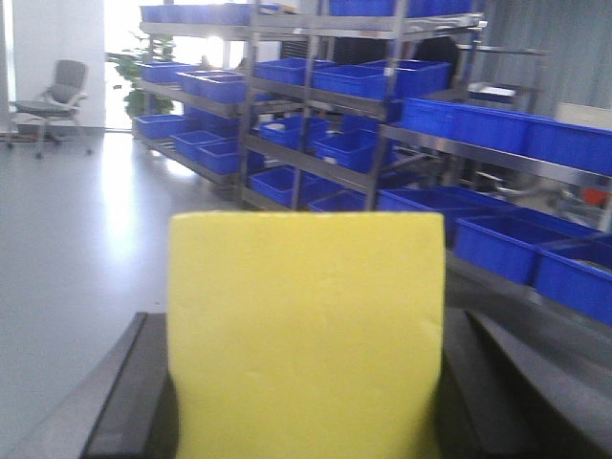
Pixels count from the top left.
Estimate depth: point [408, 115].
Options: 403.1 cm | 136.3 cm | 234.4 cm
234.4 cm
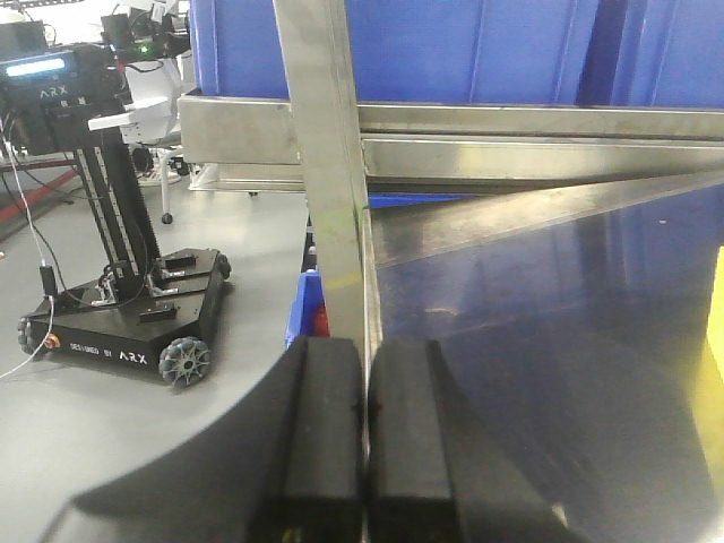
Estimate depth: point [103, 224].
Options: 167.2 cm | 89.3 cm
167.2 cm
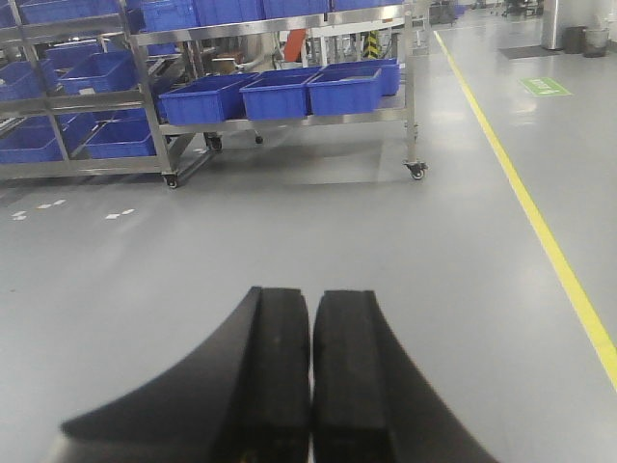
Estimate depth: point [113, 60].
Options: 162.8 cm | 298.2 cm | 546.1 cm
298.2 cm
